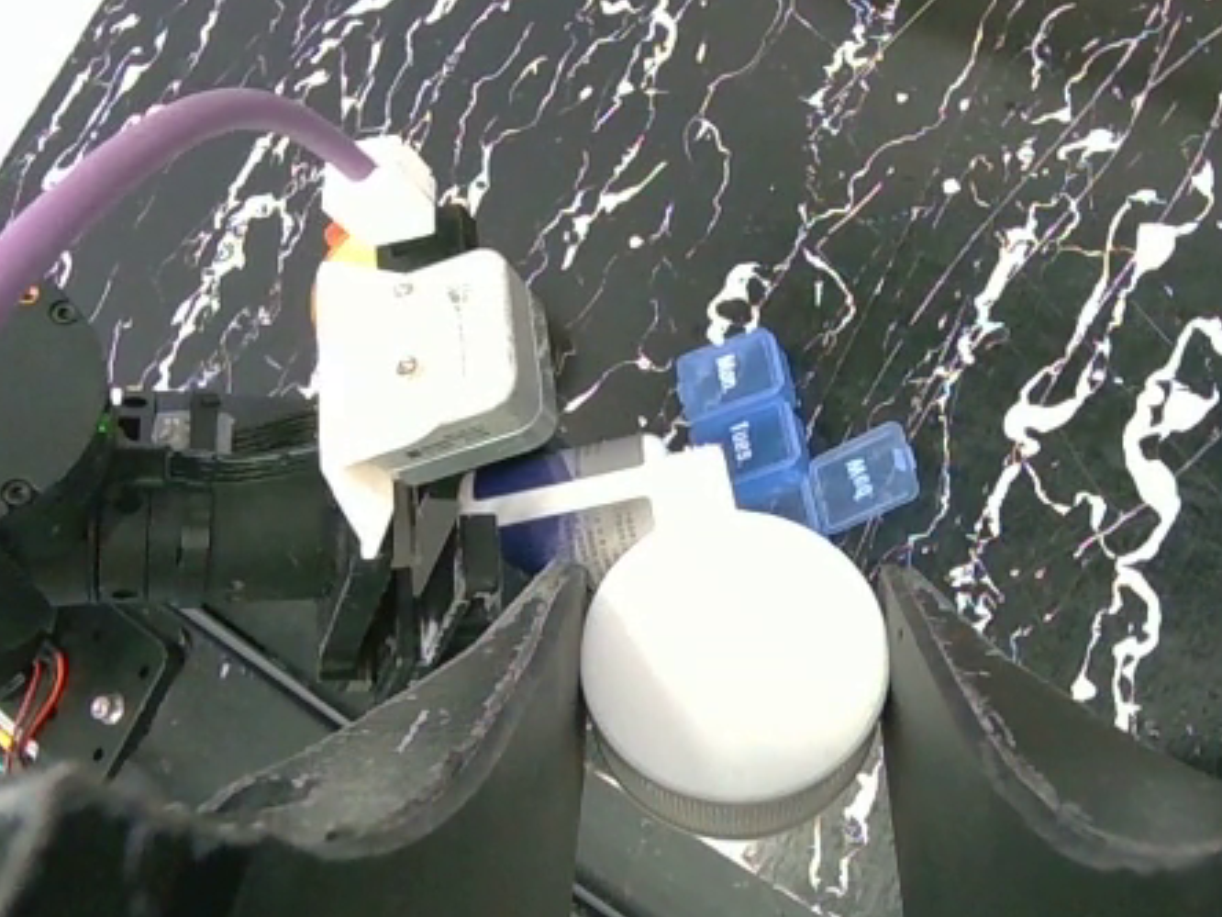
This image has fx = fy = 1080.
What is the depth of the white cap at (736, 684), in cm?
13.3
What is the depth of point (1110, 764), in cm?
8.4
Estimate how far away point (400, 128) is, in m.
0.541
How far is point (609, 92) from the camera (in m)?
0.496
